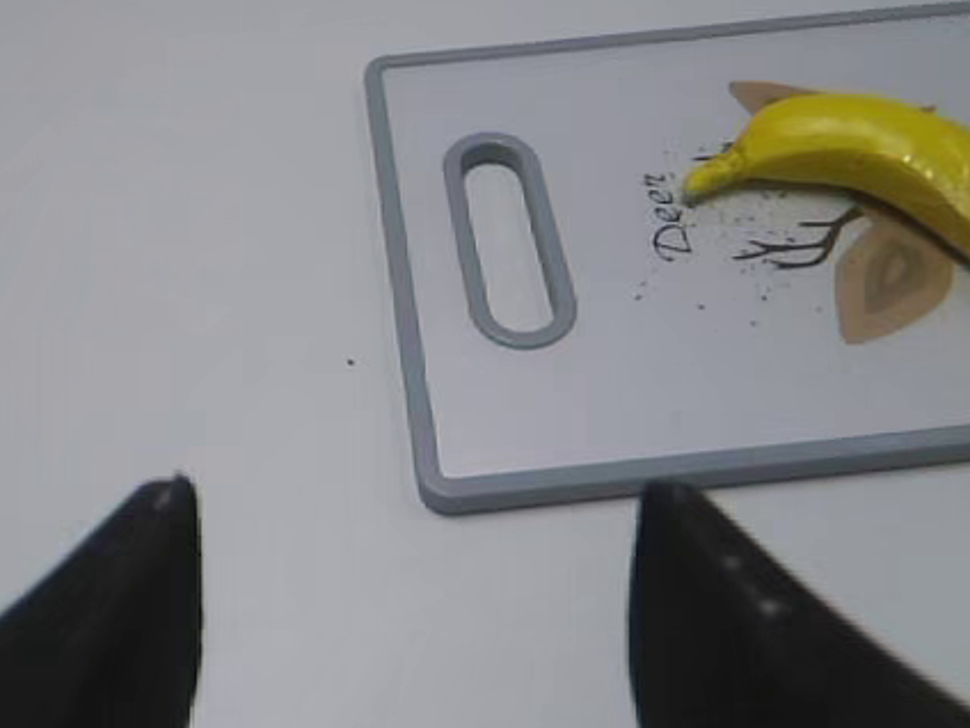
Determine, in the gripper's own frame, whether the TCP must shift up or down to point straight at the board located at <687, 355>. To aim directly at the board located at <687, 355>, the end effector must shift, in its own frame, down.
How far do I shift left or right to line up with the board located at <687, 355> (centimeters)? Best guess: 10.1 centimeters to the right.
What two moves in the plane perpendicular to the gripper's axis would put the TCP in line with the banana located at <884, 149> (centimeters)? Move the gripper 17.9 centimeters to the right and 3.4 centimeters down.
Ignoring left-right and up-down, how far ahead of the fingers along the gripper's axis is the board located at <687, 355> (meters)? Around 0.265 meters forward.
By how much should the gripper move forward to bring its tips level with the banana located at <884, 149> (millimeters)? Close to 312 millimeters.
